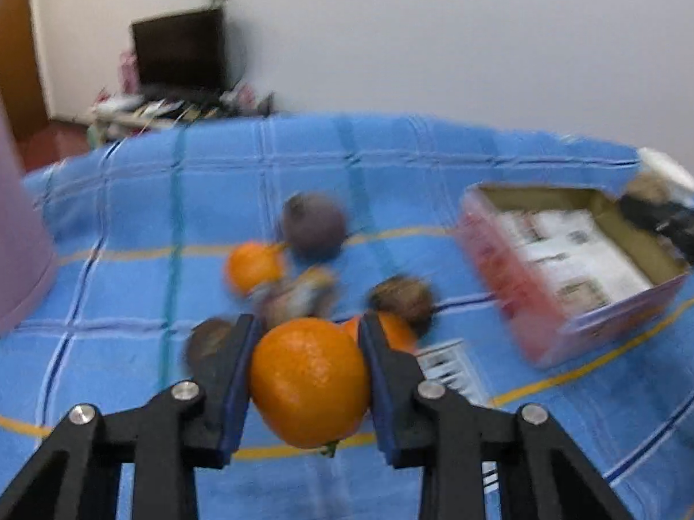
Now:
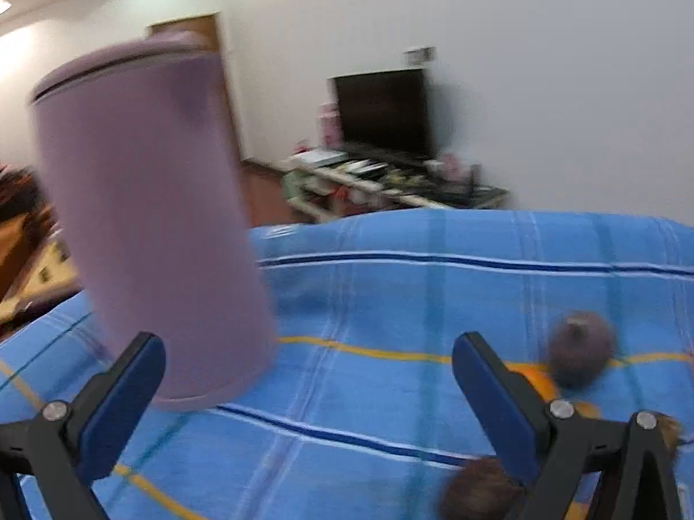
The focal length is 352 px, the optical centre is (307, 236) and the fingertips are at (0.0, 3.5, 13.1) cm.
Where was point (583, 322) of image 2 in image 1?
[304, 199]
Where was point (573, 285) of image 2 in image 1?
[311, 175]
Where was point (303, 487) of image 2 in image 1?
[77, 371]
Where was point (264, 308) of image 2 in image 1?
[43, 239]
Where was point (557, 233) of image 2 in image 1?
[296, 134]
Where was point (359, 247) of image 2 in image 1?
[113, 167]
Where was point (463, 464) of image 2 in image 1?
[200, 325]
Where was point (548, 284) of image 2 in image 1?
[283, 177]
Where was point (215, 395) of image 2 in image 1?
[10, 317]
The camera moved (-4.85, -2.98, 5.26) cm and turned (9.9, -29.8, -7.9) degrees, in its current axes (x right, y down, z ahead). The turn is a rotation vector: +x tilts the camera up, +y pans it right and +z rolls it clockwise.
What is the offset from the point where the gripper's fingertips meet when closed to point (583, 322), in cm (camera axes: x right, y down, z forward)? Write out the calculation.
Same point in image 1: (304, 199)
Lens distortion: too large to triangulate
Depth ~ 16.3 cm
Right of the camera ~ 17.1 cm
Down from the camera ~ 5.3 cm
From the fingertips = (right, down, depth) - fingertips = (17.1, 5.3, 16.3) - (0.0, 3.5, 13.1) = (17.1, 1.8, 3.2) cm
Between the fingers? no
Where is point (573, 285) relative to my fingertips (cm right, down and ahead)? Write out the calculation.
Same point in image 1: (311, 175)
Lens distortion: too large to triangulate
Depth ~ 21.5 cm
Right of the camera ~ 20.9 cm
Down from the camera ~ 3.9 cm
From the fingertips = (right, down, depth) - fingertips = (20.9, 3.9, 21.5) - (0.0, 3.5, 13.1) = (20.9, 0.4, 8.4) cm
Between the fingers? no
